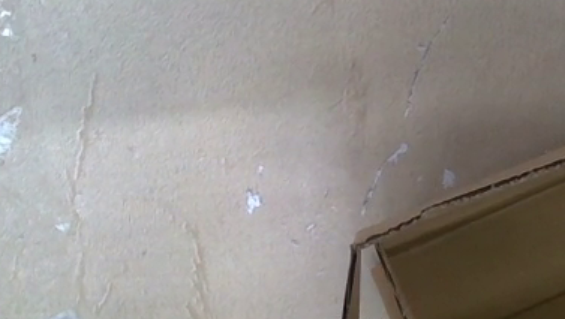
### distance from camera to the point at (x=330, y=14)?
About 21.3 cm.

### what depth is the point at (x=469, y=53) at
About 21.8 cm.

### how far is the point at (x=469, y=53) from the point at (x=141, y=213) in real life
About 12.6 cm.

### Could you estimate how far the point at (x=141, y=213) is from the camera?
About 23.1 cm.

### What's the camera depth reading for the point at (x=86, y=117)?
About 22.0 cm.

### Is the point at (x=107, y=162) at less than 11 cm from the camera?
No.

